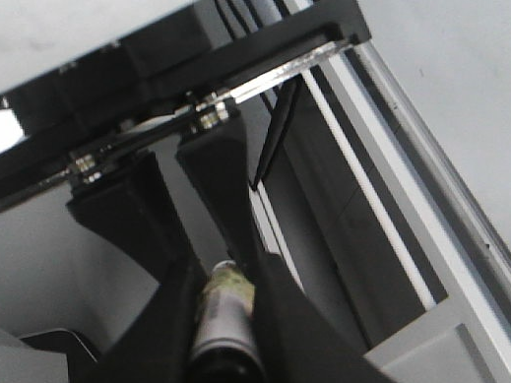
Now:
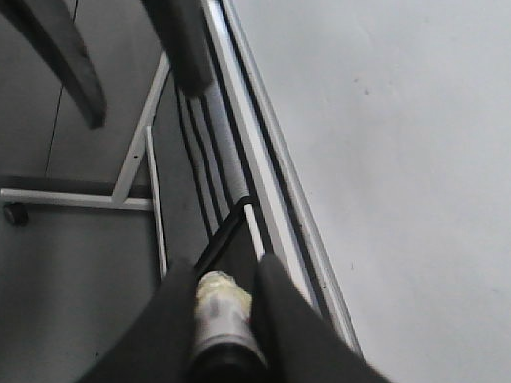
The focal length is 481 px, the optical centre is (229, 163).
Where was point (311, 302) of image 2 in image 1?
[385, 131]
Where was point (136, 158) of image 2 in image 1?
hidden
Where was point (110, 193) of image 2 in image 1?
hidden
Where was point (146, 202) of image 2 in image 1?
hidden
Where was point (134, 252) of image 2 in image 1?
hidden
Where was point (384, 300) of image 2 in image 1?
[463, 92]
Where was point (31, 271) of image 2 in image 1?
hidden
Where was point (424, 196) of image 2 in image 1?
out of view
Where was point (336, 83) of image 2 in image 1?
out of view
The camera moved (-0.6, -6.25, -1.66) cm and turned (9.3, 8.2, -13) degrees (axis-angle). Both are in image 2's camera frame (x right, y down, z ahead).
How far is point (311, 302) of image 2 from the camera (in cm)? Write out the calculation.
Same point in image 1: (385, 131)
Lens distortion: small
Corrected for the turn = (385, 131) rotated by (-9.3, -8.2, 13) degrees = (307, 236)
Parallax in y = 236 − 302 = -66 px
Pixels from centre = 236 − 163 = 73 px
Depth = (focal length × move down − pixels from centre × move ahead) / parallax = (481 × (-6.25) − 73 × (-1.66)) / (-66) = (-3006.25 − (-121.18)) / (-66) = -2885.07 / (-66) = 43.7 cm
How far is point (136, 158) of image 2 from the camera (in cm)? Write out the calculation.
Same point in image 1: hidden, so can't triangulate
Depth by eye ≈ 114.2 cm
